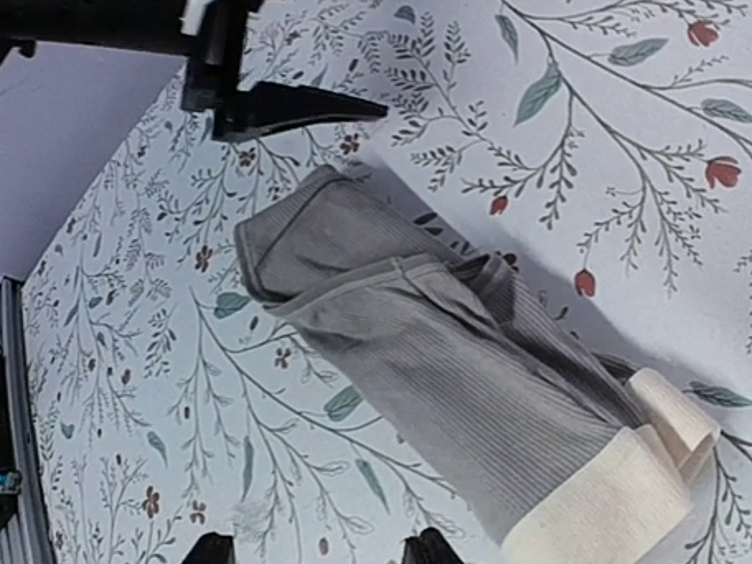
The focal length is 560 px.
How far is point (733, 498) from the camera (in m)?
0.141
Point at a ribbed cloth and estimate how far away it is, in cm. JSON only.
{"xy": [442, 337], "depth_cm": 21.2}
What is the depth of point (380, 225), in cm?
26.0
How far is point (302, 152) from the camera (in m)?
0.347
